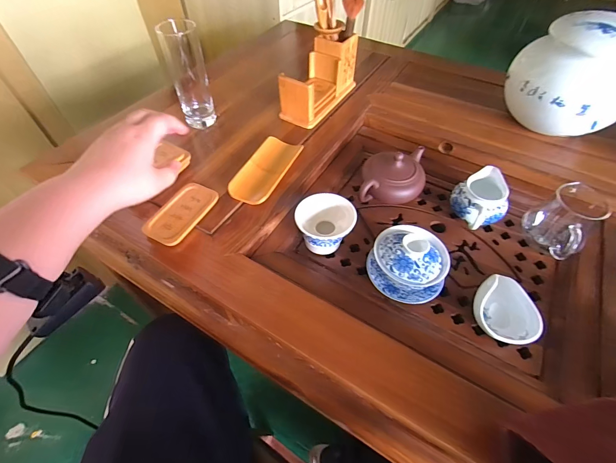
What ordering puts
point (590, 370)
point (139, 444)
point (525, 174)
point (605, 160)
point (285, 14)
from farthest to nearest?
point (285, 14) > point (605, 160) > point (525, 174) > point (139, 444) > point (590, 370)

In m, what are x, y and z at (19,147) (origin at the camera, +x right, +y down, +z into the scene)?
(-0.752, -0.219, 0.806)

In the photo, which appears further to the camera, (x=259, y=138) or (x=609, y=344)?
(x=259, y=138)

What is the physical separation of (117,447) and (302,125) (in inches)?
22.85

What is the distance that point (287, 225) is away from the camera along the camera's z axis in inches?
19.15

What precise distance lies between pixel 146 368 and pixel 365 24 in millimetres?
2012

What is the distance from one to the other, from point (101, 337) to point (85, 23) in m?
1.008

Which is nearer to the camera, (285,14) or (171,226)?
(171,226)

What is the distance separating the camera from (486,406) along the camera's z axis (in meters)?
0.283

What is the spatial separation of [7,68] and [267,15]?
2.738 ft

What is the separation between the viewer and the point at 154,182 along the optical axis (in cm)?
36.3

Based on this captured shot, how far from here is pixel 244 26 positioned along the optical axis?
4.070 ft

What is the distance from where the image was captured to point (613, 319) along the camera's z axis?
0.392 metres

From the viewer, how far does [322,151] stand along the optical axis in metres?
0.544

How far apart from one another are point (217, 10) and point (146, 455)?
1461 mm

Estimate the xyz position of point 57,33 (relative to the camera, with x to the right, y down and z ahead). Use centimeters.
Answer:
(-64.7, -51.0, 79.7)

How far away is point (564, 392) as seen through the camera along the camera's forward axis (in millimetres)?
344

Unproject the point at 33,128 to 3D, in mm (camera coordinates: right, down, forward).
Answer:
(-717, -270, 807)

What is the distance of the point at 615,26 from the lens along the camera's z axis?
1.484ft

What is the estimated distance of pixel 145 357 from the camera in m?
0.500

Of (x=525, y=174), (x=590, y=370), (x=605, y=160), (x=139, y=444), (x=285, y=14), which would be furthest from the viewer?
(x=285, y=14)

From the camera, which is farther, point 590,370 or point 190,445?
point 190,445

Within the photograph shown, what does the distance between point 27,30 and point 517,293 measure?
1.167 meters
